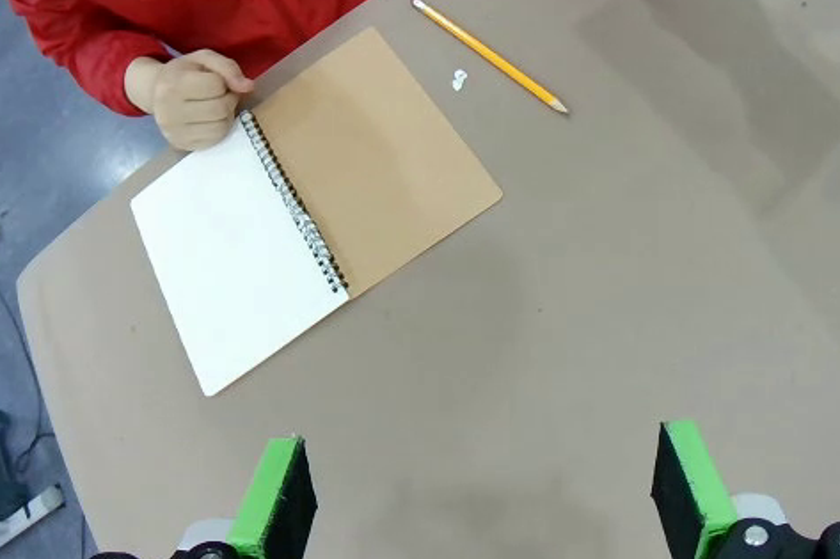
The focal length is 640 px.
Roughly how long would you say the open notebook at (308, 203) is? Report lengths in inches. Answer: 11.0
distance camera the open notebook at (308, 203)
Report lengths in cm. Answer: 51.1
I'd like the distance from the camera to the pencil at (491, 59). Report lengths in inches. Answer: 19.7
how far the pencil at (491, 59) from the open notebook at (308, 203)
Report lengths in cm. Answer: 18.7
